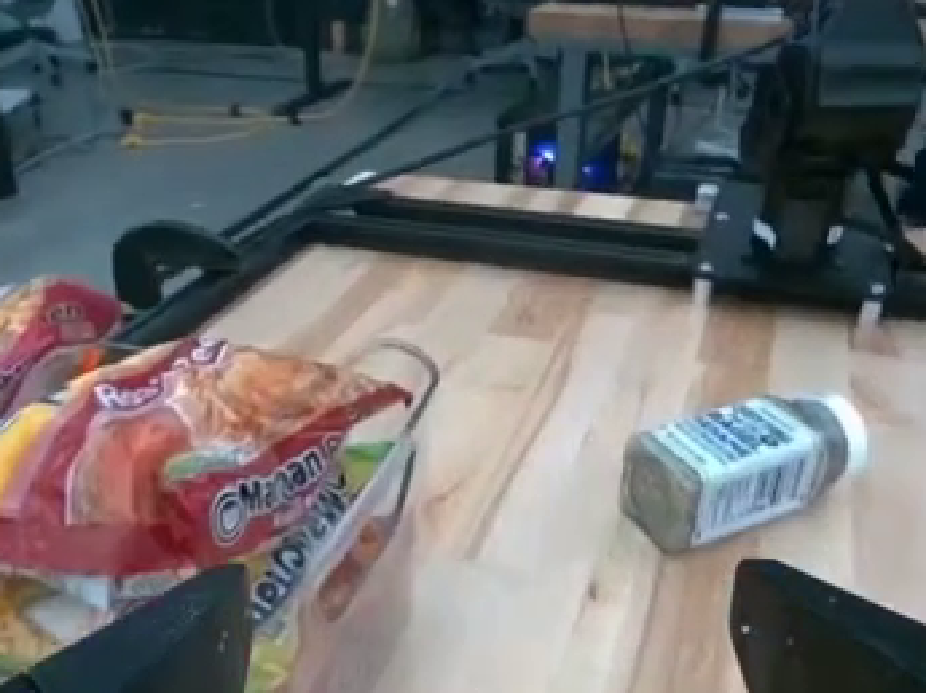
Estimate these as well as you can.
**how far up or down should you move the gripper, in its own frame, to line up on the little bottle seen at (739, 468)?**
Down by 0.079 m

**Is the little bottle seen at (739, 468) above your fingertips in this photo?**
Yes

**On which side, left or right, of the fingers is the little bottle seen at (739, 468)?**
Right

